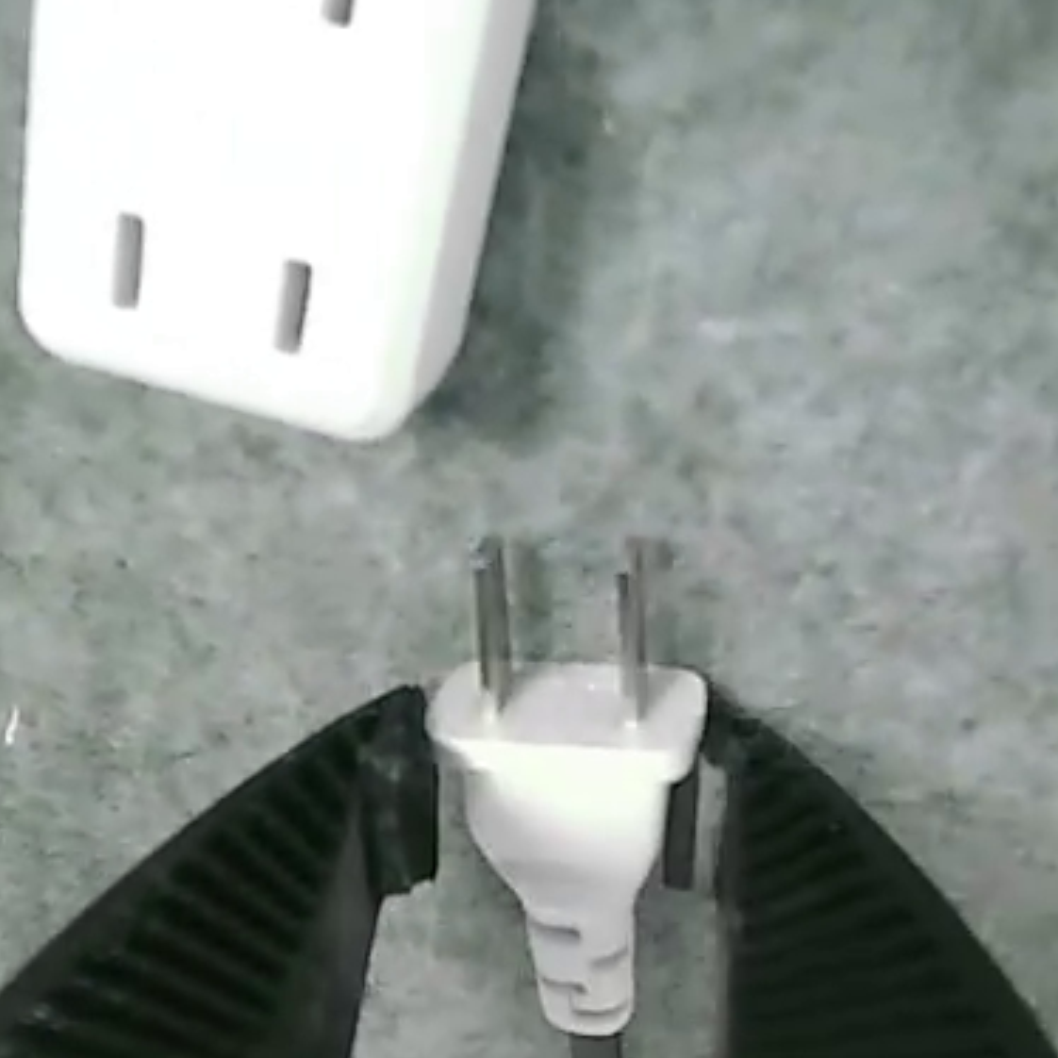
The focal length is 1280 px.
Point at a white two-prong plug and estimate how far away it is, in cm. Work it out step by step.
Pixel: (567, 751)
Edge pixels: (443, 749), (665, 804)
Size in pixels = sqrt((665 - 443)**2 + (804 - 749)**2) = 229 px
Real size ~ 2.1 cm
Distance = focal length * real size / size in pixels = 1280 * 2.1 / 229 = 11.7 cm
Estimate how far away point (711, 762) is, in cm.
12.1
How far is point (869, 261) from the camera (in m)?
0.108
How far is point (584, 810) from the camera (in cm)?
11.9
